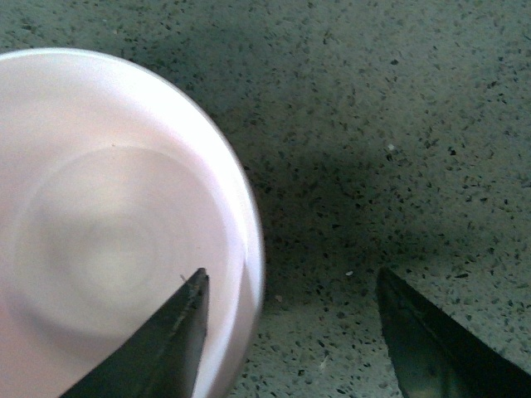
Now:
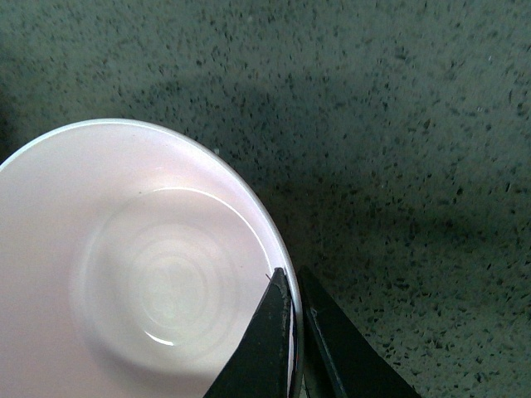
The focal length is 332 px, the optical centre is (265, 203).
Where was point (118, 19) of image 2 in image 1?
out of view
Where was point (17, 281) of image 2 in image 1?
out of view
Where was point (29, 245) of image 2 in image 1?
out of view
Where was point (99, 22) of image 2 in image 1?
out of view
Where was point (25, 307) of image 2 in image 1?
out of view
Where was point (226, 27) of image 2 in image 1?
out of view
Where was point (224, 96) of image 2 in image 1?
out of view
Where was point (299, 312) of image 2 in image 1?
on the gripper
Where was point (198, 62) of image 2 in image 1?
out of view
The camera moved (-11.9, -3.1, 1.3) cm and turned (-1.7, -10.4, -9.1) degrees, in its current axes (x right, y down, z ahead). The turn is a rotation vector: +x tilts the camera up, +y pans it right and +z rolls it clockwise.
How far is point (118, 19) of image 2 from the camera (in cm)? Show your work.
Match in image 1: out of view, so can't triangulate
Estimated depth ~ 16.3 cm
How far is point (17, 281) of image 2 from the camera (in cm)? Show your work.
Match in image 1: out of view, so can't triangulate
Estimated depth ~ 12.6 cm
